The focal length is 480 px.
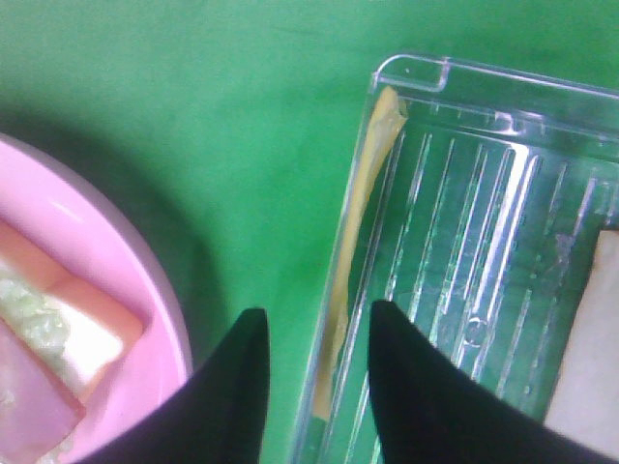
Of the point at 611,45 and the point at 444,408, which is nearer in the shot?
the point at 444,408

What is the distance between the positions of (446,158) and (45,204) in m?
0.168

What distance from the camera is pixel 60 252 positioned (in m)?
0.205

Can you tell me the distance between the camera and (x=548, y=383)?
0.213m

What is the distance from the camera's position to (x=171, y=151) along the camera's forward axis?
204 millimetres

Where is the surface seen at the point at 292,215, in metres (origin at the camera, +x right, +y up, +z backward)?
(-0.007, 0.000, -0.206)

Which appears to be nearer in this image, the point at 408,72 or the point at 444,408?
the point at 444,408

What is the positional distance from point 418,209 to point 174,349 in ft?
0.367

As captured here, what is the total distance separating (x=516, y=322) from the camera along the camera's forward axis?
21.0cm

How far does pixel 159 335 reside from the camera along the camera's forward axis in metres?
0.209

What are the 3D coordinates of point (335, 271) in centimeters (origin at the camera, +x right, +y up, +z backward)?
(1.1, -2.3, -20.0)

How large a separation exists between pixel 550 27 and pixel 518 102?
3.0 cm

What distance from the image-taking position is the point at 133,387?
0.712 feet

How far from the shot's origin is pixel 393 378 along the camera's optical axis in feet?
0.304

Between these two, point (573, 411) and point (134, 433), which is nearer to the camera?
point (134, 433)

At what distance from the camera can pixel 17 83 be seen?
0.662ft

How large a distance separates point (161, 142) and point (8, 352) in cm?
9.9
